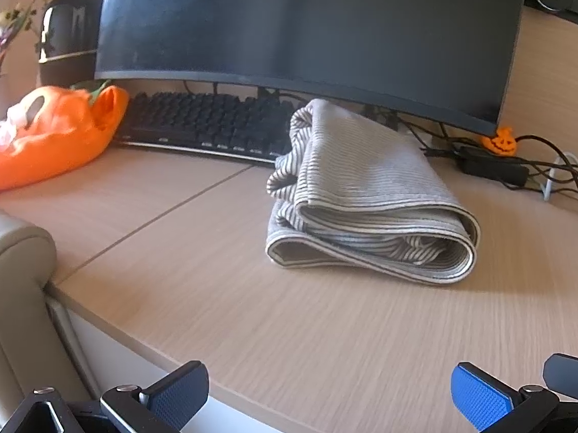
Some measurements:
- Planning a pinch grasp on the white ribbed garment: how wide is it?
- 5.9 inches.
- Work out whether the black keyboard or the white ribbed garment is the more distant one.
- The black keyboard.
